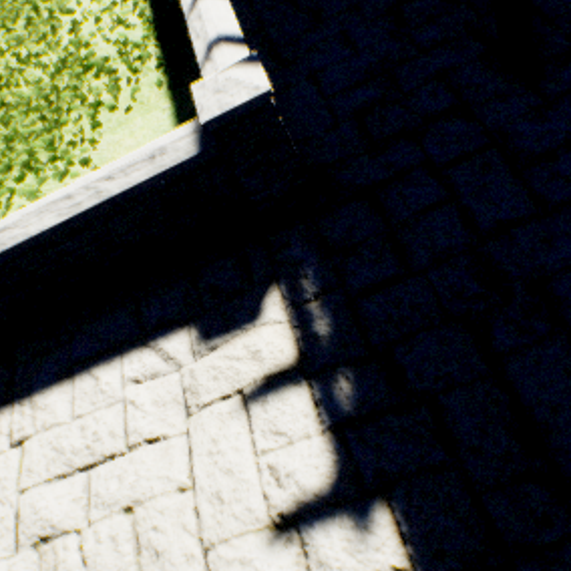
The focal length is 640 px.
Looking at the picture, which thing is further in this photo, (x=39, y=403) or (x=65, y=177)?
(x=65, y=177)

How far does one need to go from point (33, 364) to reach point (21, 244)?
0.94 m

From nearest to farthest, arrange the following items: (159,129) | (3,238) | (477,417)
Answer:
(477,417), (3,238), (159,129)

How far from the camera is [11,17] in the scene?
391 inches

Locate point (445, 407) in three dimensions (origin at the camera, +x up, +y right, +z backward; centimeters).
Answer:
(-61, 79, -325)

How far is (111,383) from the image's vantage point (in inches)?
163

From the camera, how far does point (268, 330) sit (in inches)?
155

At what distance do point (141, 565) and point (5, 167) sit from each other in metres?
4.61

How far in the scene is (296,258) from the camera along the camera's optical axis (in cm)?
421

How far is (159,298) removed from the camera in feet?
14.6

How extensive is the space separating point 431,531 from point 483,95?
9.58ft

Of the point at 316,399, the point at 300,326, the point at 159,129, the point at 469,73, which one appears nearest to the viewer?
the point at 316,399

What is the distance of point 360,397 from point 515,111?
7.15 ft

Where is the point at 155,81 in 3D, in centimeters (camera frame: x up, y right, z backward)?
(203, -131, -644)

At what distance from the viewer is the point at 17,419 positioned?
426 cm

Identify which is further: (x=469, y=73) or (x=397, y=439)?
(x=469, y=73)

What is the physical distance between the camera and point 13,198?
20.0 ft

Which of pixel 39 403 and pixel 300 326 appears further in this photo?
pixel 39 403

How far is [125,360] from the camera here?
4.22m

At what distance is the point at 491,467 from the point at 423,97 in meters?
2.74

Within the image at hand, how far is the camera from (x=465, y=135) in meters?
4.31

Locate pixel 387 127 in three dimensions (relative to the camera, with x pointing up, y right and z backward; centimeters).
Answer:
(110, 70, -463)

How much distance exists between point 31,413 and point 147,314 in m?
1.03
